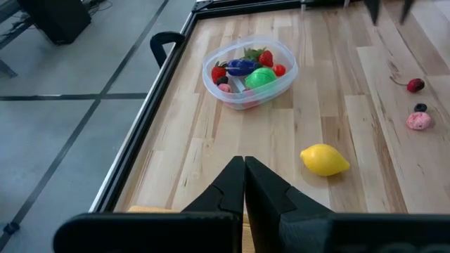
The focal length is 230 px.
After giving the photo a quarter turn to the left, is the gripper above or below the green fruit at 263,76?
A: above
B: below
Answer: B
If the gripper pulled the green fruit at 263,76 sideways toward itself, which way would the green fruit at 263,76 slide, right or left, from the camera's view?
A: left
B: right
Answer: A
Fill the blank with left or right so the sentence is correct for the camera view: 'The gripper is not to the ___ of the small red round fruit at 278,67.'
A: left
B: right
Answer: B
